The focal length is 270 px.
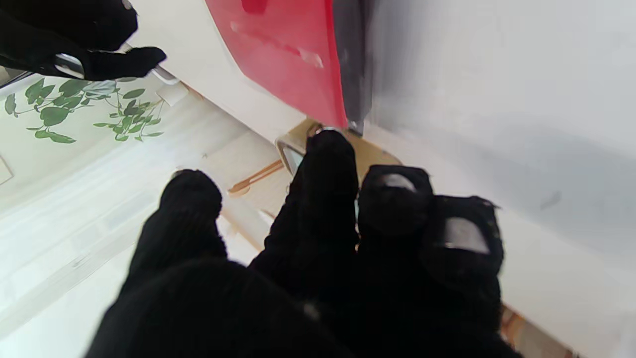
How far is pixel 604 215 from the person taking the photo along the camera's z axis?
0.603 ft

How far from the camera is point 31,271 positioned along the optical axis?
51.2 centimetres

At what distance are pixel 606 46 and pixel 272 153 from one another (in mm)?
581

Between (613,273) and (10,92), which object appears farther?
(10,92)

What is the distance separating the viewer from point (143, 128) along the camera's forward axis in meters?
0.727

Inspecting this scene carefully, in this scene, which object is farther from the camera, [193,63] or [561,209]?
[193,63]

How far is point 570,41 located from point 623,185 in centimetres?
10.1

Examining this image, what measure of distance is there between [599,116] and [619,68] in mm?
29

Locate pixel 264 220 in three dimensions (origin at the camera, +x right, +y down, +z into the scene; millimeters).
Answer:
(-110, 89, 552)

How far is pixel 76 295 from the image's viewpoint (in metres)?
0.486

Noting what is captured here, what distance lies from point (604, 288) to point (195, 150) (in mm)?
732

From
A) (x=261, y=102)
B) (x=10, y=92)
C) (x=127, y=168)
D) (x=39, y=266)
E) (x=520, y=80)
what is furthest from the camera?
(x=10, y=92)

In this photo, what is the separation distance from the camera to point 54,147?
0.697m

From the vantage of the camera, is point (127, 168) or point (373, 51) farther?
point (127, 168)

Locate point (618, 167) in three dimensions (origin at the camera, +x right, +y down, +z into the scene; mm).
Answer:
(178, -5, 158)

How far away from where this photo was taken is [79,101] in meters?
0.785

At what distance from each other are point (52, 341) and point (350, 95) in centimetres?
62.6

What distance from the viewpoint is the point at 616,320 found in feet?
0.814

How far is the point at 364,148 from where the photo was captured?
0.306m

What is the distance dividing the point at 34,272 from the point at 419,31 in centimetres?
74.8

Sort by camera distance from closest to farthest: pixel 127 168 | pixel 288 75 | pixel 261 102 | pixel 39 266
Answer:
1. pixel 288 75
2. pixel 261 102
3. pixel 39 266
4. pixel 127 168

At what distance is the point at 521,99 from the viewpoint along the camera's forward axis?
16.6 centimetres

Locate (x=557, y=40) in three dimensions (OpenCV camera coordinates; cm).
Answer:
(12.1, -6.8, 13.4)
